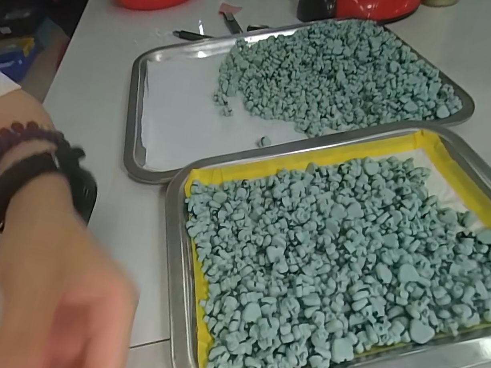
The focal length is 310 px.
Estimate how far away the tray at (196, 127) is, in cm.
37.7
